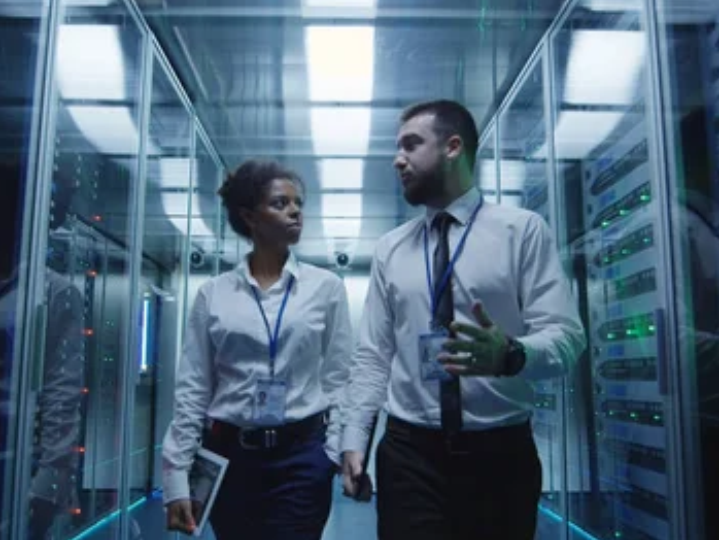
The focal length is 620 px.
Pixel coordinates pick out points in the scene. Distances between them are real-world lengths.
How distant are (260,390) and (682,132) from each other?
4.69 feet

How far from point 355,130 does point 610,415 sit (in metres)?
2.81

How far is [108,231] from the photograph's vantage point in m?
2.40

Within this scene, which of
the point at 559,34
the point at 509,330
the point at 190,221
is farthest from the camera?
the point at 190,221

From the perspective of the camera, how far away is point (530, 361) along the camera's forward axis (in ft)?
4.67

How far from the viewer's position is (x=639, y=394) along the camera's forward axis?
221cm

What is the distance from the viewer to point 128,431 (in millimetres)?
2408

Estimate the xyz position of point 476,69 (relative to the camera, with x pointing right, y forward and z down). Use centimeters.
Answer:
(65, 352, -112)

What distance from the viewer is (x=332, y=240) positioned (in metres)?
8.19

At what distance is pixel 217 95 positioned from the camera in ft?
12.0

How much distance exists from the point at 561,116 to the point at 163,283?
2.32 meters

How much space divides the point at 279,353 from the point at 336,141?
122 inches

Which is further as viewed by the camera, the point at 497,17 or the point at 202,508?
the point at 497,17

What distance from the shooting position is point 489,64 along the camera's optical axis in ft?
11.4

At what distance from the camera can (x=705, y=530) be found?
1.68 meters

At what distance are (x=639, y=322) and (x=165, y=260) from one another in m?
2.47

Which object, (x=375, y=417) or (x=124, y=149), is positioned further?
(x=124, y=149)

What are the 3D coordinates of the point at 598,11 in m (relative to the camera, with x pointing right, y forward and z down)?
(0.92, 2.47, -1.00)

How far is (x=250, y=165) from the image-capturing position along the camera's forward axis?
6.84ft

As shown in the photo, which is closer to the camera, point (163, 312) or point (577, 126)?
point (577, 126)

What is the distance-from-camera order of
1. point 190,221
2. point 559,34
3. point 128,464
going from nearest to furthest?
1. point 128,464
2. point 559,34
3. point 190,221

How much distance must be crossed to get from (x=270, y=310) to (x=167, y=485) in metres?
0.60

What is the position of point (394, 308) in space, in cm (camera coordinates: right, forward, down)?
(10, 172, 11)
